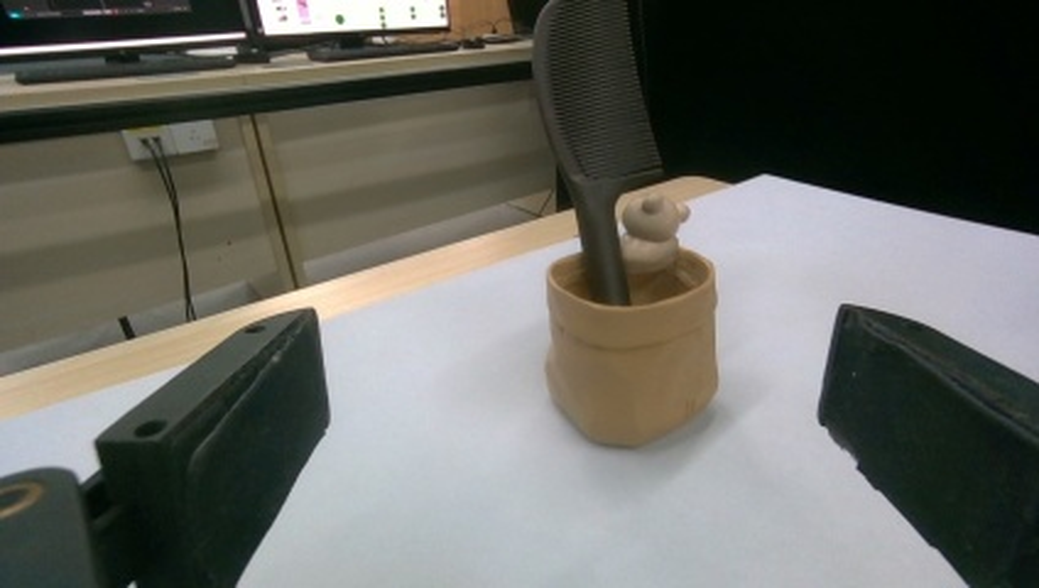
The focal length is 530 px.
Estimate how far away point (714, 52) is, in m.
1.10
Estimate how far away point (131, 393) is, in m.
0.30
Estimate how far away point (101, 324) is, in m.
1.19
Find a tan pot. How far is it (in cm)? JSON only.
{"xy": [633, 361], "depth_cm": 22.3}
